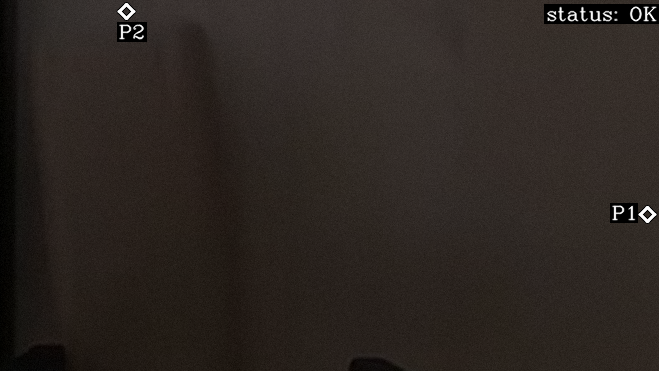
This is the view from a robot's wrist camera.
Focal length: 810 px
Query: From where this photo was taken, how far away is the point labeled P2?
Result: The distance from the camera to the point labeled P2 comes out to 12 centimeters.
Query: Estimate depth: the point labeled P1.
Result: The point labeled P1 has a depth from the camera of 13 centimeters.
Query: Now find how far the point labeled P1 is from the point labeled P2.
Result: Going straight from the point labeled P2 to the point labeled P1 covers 8 centimeters.
